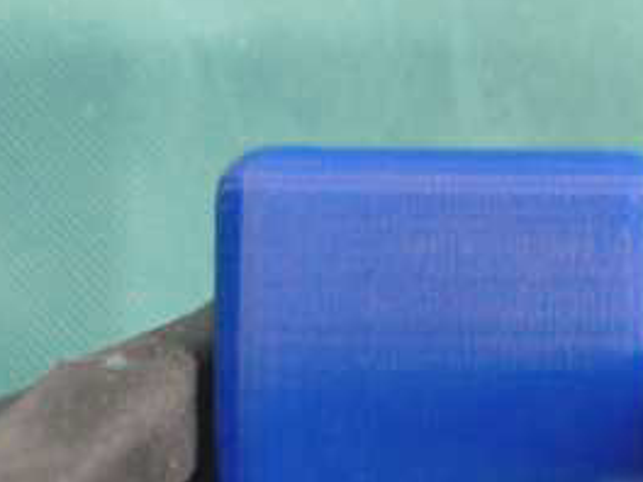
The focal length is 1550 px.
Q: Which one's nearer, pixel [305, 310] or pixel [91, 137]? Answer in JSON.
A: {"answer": "pixel [305, 310]"}
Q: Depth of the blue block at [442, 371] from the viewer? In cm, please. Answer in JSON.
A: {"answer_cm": 13.3}
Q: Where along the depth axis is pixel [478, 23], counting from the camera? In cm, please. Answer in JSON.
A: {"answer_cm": 26.1}
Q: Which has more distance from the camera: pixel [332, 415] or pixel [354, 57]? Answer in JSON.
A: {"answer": "pixel [354, 57]"}
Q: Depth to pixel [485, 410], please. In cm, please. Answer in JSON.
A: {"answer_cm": 13.2}
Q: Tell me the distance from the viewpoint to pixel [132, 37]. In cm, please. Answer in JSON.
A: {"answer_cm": 26.4}
